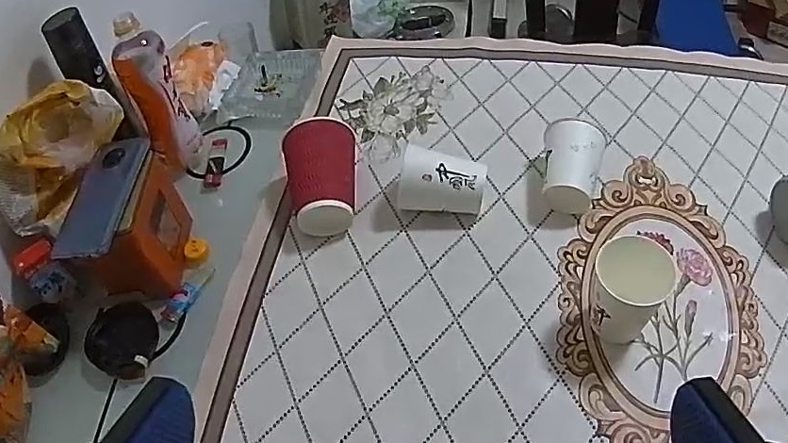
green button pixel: No green button visible.
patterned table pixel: (426, 421)
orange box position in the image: (134, 233)
